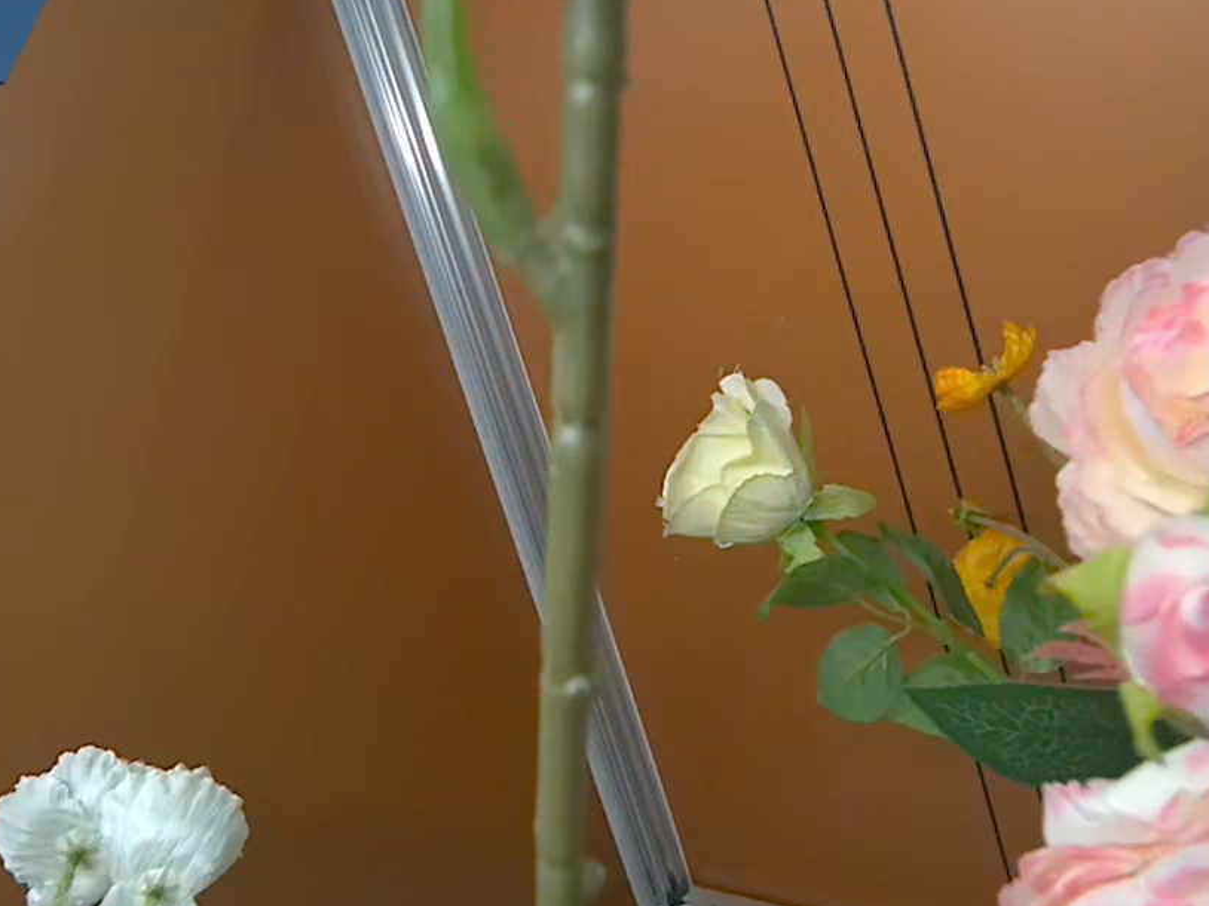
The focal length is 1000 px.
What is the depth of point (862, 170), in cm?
62.0
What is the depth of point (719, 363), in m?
0.738
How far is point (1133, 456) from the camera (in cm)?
19.1
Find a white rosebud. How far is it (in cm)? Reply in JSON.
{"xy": [737, 484], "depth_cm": 40.0}
